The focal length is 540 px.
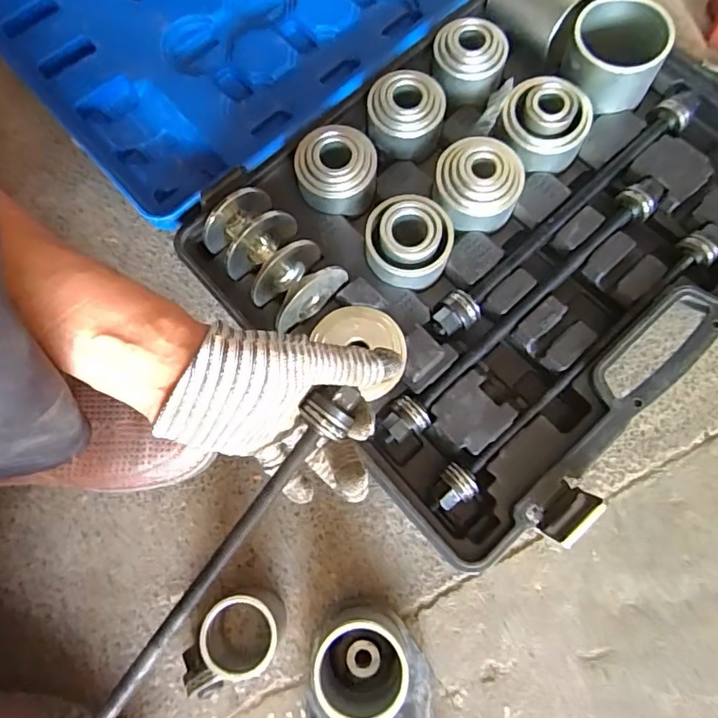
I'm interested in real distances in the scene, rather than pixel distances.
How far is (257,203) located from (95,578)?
35.7 centimetres

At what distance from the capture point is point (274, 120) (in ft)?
1.839

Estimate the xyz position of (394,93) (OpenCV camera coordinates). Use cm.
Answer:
(3.3, -24.5, 49.9)

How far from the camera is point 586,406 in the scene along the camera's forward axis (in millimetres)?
453

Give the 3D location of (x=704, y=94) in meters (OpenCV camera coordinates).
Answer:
(0.332, -0.254, 0.519)

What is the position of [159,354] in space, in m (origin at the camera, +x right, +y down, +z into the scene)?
(-0.109, -0.002, 0.296)

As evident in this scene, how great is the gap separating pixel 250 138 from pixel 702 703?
64.4 centimetres

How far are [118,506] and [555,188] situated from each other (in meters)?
0.497

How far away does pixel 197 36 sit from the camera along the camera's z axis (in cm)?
58.3

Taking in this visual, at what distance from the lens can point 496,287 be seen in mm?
489

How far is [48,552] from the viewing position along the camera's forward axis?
18.48 inches

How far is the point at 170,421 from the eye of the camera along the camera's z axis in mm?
300

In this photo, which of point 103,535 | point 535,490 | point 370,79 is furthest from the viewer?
point 370,79

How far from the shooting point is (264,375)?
0.296 m

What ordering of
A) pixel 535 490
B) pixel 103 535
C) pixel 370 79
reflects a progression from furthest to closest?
1. pixel 370 79
2. pixel 103 535
3. pixel 535 490

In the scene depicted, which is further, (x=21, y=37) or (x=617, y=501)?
(x=21, y=37)

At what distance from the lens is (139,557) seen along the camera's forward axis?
465 millimetres

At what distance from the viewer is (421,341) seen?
1.548 ft

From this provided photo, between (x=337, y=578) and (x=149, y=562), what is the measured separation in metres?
0.162

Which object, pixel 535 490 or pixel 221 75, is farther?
pixel 221 75

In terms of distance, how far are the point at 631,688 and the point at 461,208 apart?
42.3 cm

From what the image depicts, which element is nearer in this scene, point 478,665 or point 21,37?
point 478,665

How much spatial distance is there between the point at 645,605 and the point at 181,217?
53.5 cm
